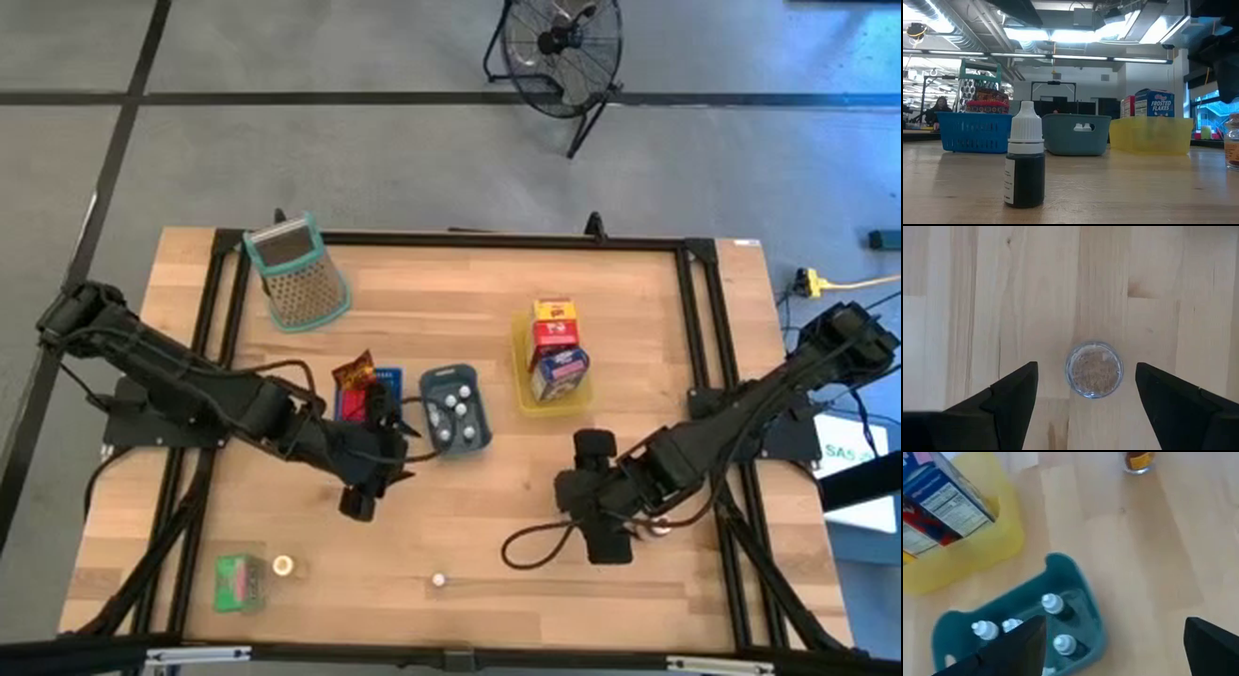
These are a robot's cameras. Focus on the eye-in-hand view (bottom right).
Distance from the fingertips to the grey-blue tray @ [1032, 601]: 0.219 metres.
